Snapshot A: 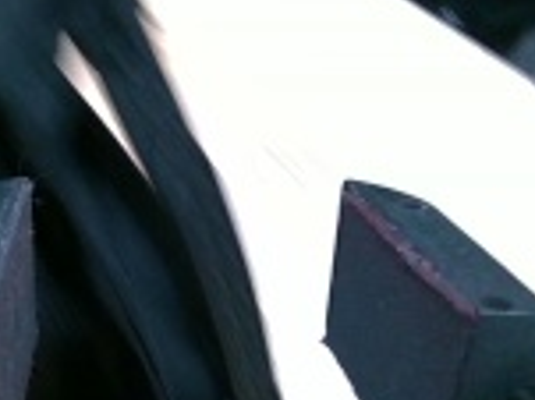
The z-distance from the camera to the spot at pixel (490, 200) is 44.5 cm.
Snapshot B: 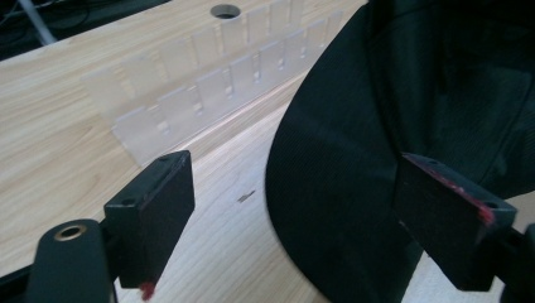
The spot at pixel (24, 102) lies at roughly 30.7 cm from the camera.
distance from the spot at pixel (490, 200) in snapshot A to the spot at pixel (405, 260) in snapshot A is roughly 37.0 cm
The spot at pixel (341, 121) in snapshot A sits 47.0 cm from the camera.
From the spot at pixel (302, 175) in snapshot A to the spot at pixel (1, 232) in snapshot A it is 34.9 cm.
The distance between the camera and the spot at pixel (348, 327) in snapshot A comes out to 10.8 cm.
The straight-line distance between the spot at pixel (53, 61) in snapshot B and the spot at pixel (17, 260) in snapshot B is 28.7 cm.
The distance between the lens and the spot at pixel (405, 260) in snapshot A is 9.0 cm.
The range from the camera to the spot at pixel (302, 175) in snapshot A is 43.1 cm.
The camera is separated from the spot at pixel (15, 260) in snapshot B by 19.6 cm.
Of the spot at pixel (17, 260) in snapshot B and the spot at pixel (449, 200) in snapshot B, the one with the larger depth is the spot at pixel (17, 260) in snapshot B.
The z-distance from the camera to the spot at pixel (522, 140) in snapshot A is 48.9 cm.
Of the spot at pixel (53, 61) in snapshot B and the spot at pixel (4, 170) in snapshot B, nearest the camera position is the spot at pixel (4, 170) in snapshot B.
